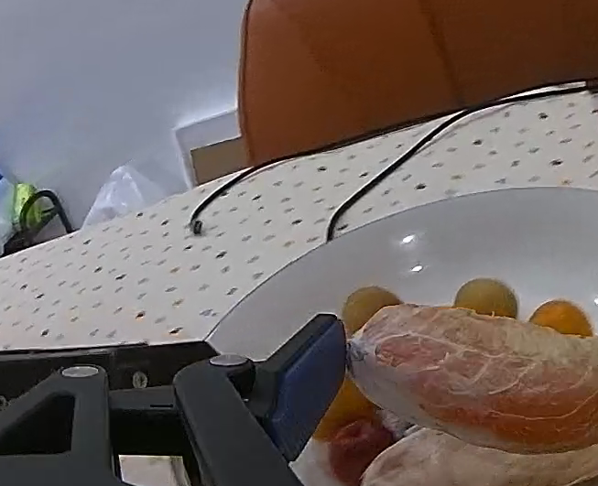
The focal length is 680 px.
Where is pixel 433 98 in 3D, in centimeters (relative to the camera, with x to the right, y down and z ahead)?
(14.0, -15.3, 70.1)

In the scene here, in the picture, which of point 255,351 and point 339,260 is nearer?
point 255,351

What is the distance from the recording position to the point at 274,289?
31.7cm

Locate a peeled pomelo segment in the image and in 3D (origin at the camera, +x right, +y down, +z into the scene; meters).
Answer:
[492,380], at (0.032, 0.024, 0.114)

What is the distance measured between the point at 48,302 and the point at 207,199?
16.4 cm

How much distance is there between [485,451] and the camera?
0.654 feet

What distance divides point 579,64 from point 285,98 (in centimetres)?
31.9

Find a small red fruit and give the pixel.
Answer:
(354,441)

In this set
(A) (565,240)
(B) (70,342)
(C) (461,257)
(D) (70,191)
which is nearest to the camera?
(A) (565,240)

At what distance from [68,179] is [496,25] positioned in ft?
5.339

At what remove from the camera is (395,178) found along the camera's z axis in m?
0.472

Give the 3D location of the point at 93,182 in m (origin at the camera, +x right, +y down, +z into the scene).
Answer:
(-0.630, -0.165, 2.011)

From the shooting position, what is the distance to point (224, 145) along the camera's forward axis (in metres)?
1.836

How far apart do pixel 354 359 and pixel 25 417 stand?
65 mm

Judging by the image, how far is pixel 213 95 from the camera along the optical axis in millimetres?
1834

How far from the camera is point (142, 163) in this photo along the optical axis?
1953 millimetres

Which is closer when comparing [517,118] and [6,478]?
[6,478]

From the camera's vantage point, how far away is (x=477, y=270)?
0.303 meters

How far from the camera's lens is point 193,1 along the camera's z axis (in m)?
1.729
